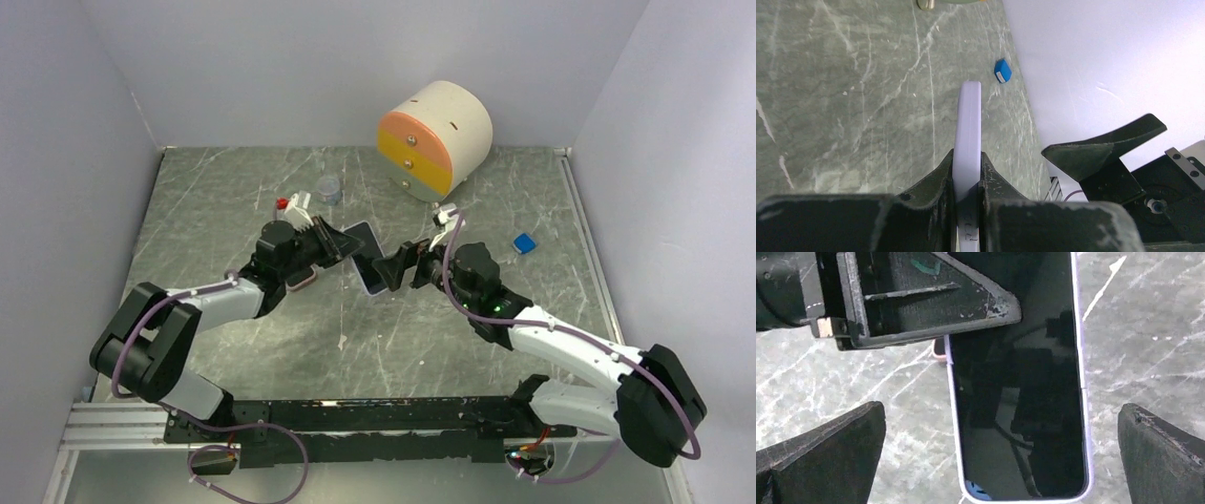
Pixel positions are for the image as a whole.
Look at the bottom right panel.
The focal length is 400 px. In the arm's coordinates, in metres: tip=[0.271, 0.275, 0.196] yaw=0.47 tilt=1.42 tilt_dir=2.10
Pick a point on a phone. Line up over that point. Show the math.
Phone: at (1017, 363)
Going straight down, the gripper lands at: (1071, 469)
Error right in the image ≈ -0.014 m
Error up in the image ≈ 0.050 m
Image right, in the arm's axes = (cos(yaw), sin(yaw)) = (cos(0.47), sin(0.47)) = (0.892, 0.453)
Image up, in the arm's axes = (-sin(yaw), cos(yaw)) = (-0.453, 0.892)
Move = error right · image right + error up · image up = -0.014 · (0.892, 0.453) + 0.050 · (-0.453, 0.892) = (-0.035, 0.038) m
Goal = tip + move = (0.271, 0.275) + (-0.035, 0.038) = (0.236, 0.313) m
Length of the move = √((-0.035)² + 0.038²) = 0.052 m
Lined up already (within 0.02 m)? 0.052 ≥ 0.02, so no
